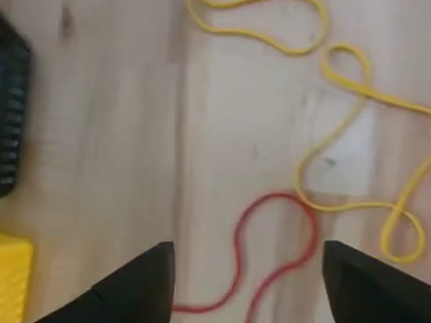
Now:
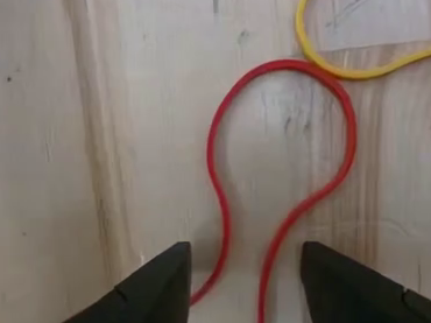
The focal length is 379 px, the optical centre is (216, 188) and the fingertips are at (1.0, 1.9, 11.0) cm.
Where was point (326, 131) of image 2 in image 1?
[300, 233]
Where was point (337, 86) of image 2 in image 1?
[310, 212]
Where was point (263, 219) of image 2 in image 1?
[259, 271]
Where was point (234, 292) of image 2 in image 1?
[237, 305]
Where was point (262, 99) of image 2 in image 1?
[270, 210]
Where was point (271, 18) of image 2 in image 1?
[282, 167]
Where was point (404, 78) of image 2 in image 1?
[348, 215]
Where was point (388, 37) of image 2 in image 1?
[343, 190]
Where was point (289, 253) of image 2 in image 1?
[271, 291]
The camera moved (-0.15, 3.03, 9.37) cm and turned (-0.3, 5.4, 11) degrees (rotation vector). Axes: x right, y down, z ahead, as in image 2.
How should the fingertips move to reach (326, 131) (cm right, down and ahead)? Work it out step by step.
Match in image 1: (300, 233)
Lens distortion: small
With the camera's turn undone = (300, 233) rotated by (0.3, -5.4, -11) degrees = (270, 217)
Shift in y = 217 − 131 = 86 px
Pixels from centre = 217 − 188 = 29 px
Depth = (focal length × move down − pixels from centre × move ahead) ÷ shift = (379 × 3.03 − 29 × 9.37) ÷ 86 = (1148.37 − 271.73) ÷ 86 = 876.64 ÷ 86 = 10.2 cm
Right of the camera = (x − centre x) × depth ÷ focal length = (326 − 216) × 10.2 ÷ 379 = 3.0 cm
Down from the camera = (y − centre y) × depth ÷ focal length = (131 − 188) × 10.2 ÷ 379 = -1.5 cm
From the fingertips = (right, down, depth) − fingertips = (3.0, -1.5, 10.2) − (1.0, 1.9, 11.0) = (2.0, -3.4, -0.8) cm
Is that point where the fingertips would close? no
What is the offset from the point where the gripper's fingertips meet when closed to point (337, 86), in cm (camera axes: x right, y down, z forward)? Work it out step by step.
Match in image 1: (310, 212)
Lens distortion: small
With the camera's turn undone = (310, 212) rotated by (0.3, -5.4, -11) degrees = (276, 195)
Shift in y = 195 − 86 = 109 px
Pixels from centre = 195 − 188 = 7 px
Depth = (focal length × move down − pixels from centre × move ahead) ÷ shift = (379 × 3.03 − 7 × 9.37) ÷ 109 = (1148.37 − 65.59) ÷ 109 = 1082.78 ÷ 109 = 9.9 cm
Right of the camera = (x − centre x) × depth ÷ focal length = (337 − 216) × 9.9 ÷ 379 = 3.2 cm
Down from the camera = (y − centre y) × depth ÷ focal length = (86 − 188) × 9.9 ÷ 379 = -2.7 cm
From the fingertips = (right, down, depth) − fingertips = (3.2, -2.7, 9.9) − (1.0, 1.9, 11.0) = (2.2, -4.6, -1.1) cm
Is that point where the fingertips would close? no
